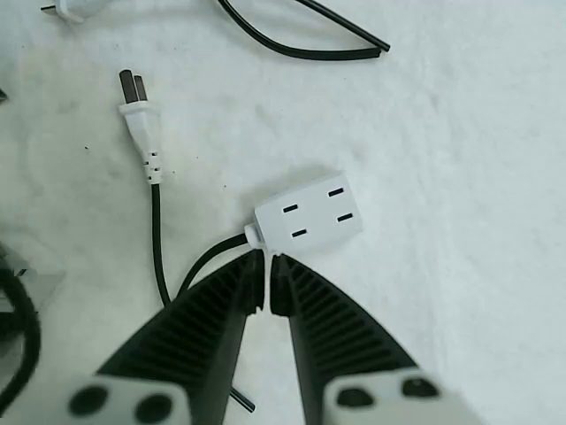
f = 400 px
Question: From where this photo was taken, how far away is the cloth at pixel x=460, y=105 in meters? Format: JSON
Answer: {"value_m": 0.193}

Question: From where this photo was taken, how far away is point x=416, y=288 in meters? Format: JSON
Answer: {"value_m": 0.197}

Question: From where this photo was taken, how far away is the two-prong plug at pixel x=140, y=124 in meters? Format: JSON
Answer: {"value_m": 0.185}

Question: From where this photo was taken, how far away is point x=395, y=255 in meters? Format: JSON
Answer: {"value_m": 0.197}

Question: From where this photo was taken, how far away is point x=201, y=335 in meters? Format: JSON
Answer: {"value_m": 0.095}

Question: From where this photo was taken, how far away is point x=19, y=301 in meters? Format: JSON
Answer: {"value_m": 0.202}

